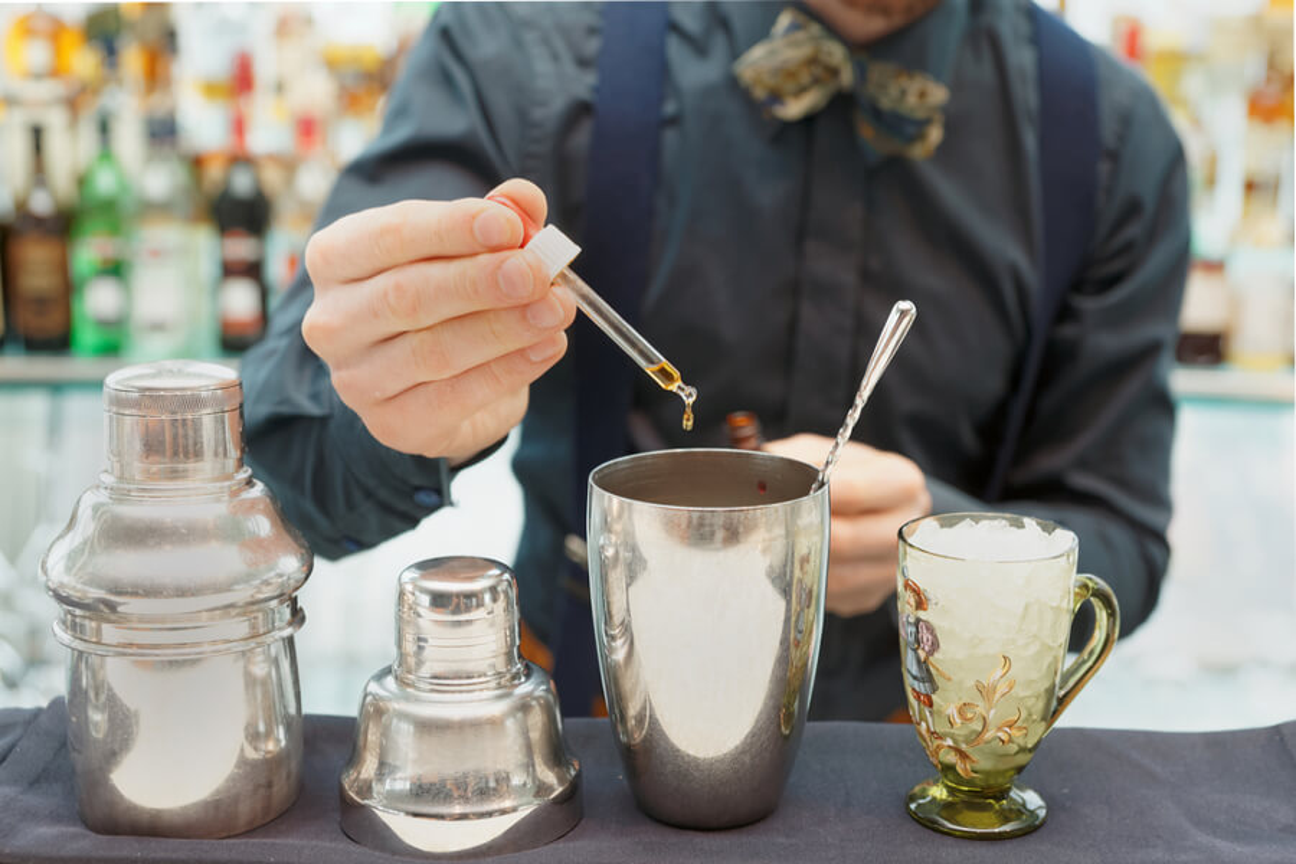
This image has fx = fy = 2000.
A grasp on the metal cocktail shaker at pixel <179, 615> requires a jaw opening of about 10.0cm.
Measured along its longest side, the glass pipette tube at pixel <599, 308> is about 13.1cm.
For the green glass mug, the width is 8.5cm.
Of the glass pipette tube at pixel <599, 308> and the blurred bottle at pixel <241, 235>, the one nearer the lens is the glass pipette tube.
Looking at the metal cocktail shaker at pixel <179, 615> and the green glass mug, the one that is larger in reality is the metal cocktail shaker.
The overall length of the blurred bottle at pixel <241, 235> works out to 29.5cm.
